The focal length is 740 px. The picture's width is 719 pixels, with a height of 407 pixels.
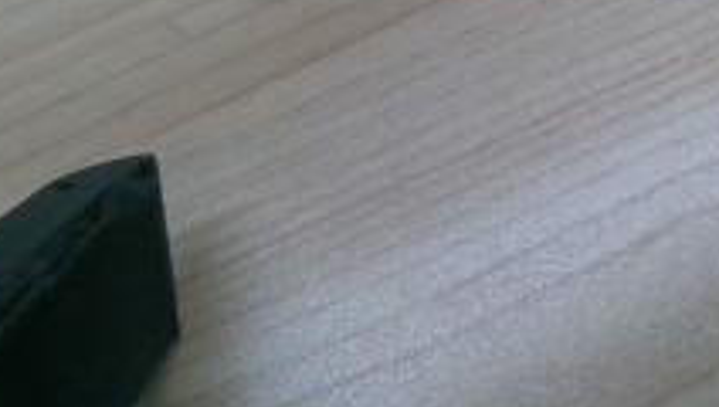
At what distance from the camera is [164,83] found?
0.12 metres

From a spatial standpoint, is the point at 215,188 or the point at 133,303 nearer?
the point at 133,303

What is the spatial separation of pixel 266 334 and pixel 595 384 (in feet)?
0.14

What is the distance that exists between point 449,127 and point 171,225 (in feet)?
0.14

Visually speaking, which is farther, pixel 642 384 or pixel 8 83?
pixel 8 83

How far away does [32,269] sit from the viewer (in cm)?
7.0

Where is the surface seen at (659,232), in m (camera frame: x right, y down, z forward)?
(0.041, 0.004, 0.098)

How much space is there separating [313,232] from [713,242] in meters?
0.06

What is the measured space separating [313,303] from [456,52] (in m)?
0.04

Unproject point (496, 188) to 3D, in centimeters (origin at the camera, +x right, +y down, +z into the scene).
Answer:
(2.0, -0.2, 10.4)

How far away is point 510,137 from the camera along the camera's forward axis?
10.6cm

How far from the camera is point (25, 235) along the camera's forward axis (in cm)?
7.3

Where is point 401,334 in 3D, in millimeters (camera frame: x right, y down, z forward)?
(6, 17, 98)

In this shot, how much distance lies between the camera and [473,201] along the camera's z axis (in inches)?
4.07

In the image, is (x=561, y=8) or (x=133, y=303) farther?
(x=561, y=8)

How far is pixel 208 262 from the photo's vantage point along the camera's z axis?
105mm

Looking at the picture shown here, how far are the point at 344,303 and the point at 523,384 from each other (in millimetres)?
26

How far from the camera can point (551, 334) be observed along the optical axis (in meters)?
0.10

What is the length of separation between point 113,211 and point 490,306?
4.8 cm

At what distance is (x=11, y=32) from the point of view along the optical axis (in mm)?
124

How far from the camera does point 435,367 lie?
3.78 inches
